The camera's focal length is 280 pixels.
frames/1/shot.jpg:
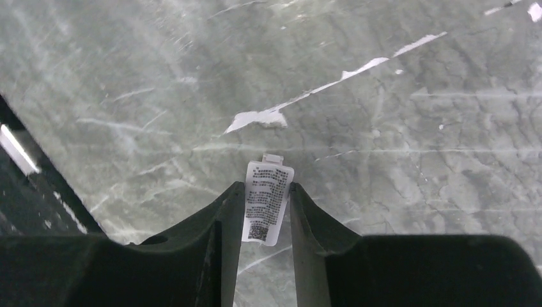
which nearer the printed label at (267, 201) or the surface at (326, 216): The surface at (326, 216).
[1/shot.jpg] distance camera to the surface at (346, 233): 80 millimeters.
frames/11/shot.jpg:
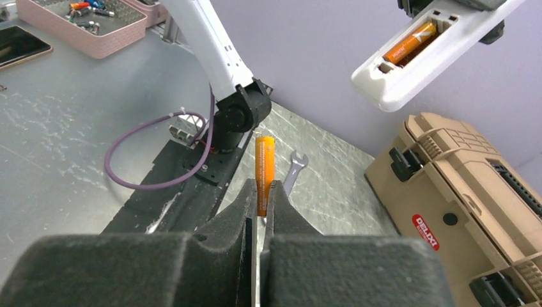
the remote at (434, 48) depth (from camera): 192 millimeters.
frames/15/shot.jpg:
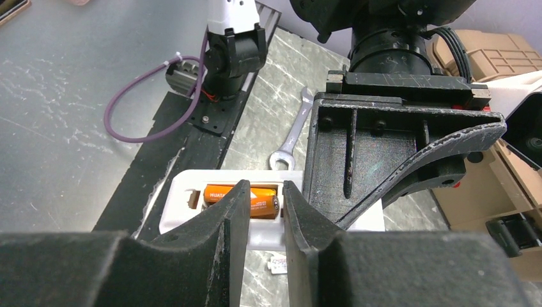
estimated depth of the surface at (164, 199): 407 millimeters.
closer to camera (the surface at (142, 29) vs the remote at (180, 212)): The remote at (180, 212).
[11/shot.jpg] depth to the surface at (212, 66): 441 millimeters.
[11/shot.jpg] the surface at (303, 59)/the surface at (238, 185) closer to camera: The surface at (238, 185).
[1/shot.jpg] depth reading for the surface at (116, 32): 135 millimeters.
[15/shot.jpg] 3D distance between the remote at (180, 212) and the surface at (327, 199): 87 millimeters.
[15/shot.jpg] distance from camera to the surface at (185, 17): 582 millimeters.
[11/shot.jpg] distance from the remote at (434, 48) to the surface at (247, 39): 595 millimeters.
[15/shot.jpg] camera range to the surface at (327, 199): 147 millimeters.
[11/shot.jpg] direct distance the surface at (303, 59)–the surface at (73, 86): 504 millimeters.
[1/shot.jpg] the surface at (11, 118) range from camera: 153 millimeters.
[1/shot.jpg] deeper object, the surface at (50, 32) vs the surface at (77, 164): The surface at (77, 164).
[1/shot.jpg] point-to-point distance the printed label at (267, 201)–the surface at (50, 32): 141 millimeters.
